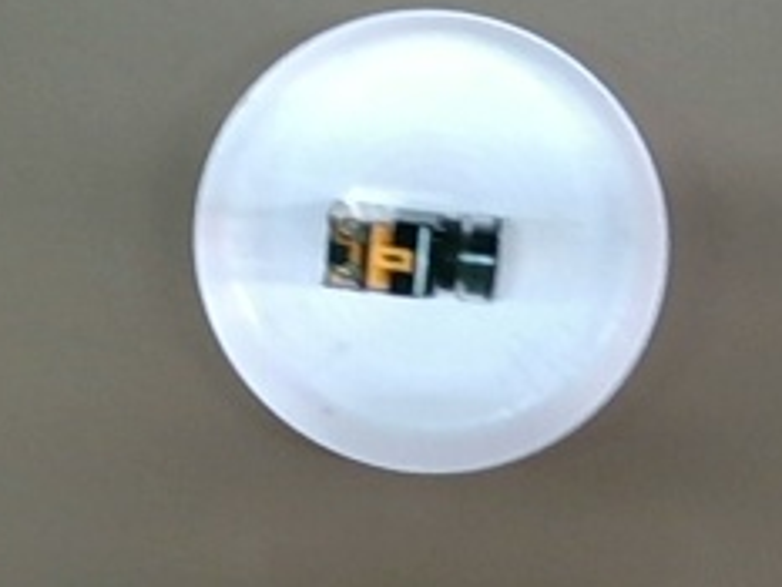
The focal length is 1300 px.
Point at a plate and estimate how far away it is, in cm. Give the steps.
Position in the image: (421, 417)
Endpoints: (192, 243), (669, 243)
Span in the image = 669 − 192 = 477 px
Actual span ≈ 18.7 cm
Distance from the camera = focal length × actual span / span in the image = 1300 × 18.7 / 477 = 51.0 cm
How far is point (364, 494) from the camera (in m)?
0.55
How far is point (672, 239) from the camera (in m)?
0.53
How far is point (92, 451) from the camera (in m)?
0.55
